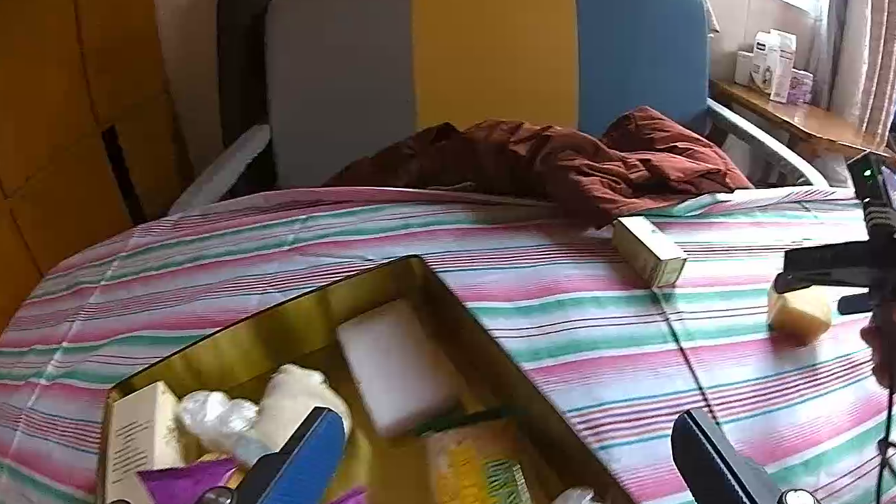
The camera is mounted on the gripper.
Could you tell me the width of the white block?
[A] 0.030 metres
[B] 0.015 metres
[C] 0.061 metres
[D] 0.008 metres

C

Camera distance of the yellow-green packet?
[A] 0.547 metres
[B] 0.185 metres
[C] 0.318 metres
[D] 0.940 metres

B

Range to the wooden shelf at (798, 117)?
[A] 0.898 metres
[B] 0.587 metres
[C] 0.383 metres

A

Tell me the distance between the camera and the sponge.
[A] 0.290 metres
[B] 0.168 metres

A

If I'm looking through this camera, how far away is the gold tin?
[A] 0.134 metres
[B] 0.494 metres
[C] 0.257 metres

C

